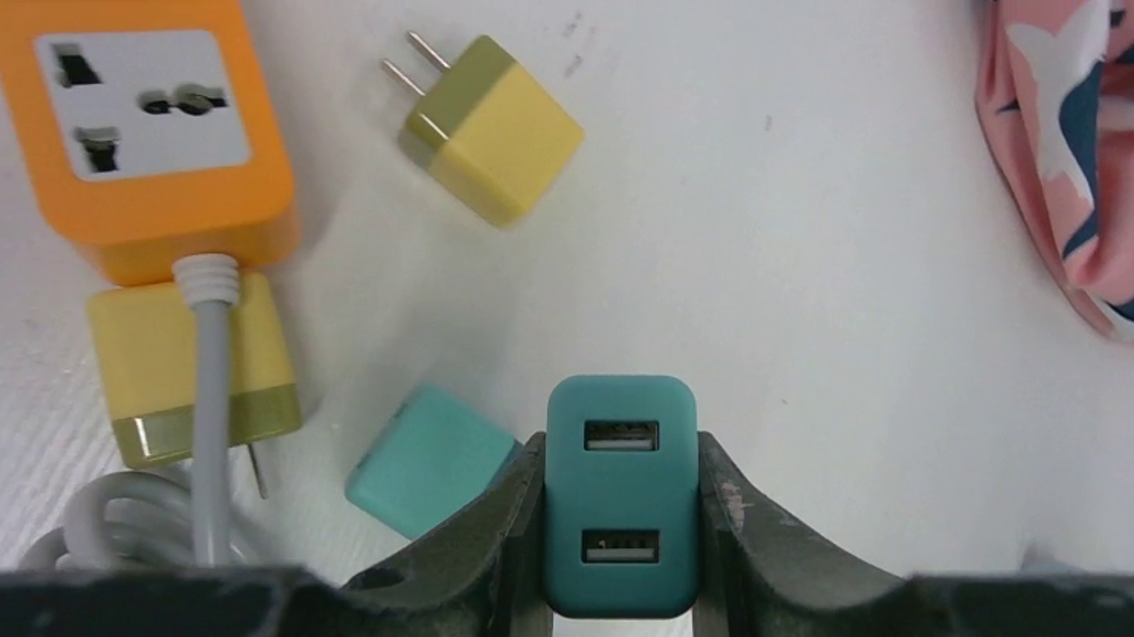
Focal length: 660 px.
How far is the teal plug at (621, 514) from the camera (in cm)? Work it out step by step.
Actual size ≈ 3.9 cm
Opposite edges: (621, 376), (621, 617)
Size in pixels = 617 - 376 = 241 px
Depth = focal length · actual size / size in pixels = 660 · 3.9 / 241 = 10.7 cm
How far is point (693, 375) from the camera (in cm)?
26.0
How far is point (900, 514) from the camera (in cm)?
30.7
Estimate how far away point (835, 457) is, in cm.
29.1
